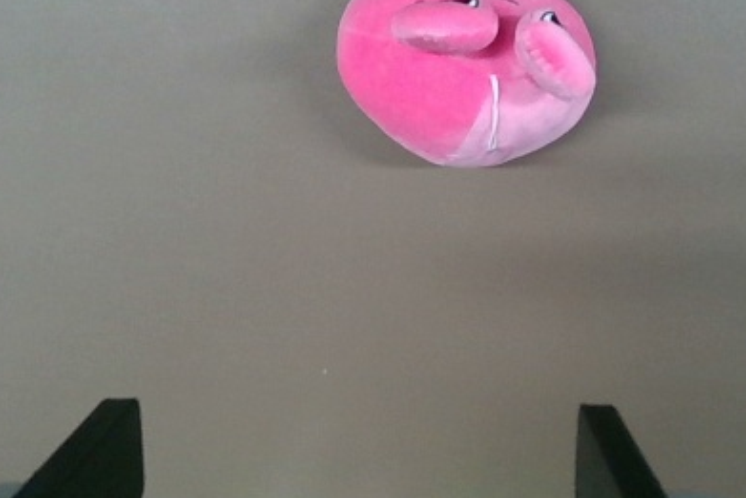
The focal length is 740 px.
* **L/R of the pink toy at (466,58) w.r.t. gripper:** Right
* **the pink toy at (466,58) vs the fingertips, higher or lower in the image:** Higher
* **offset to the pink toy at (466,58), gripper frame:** Right 4.6 cm, then up 10.6 cm, then forward 29.6 cm
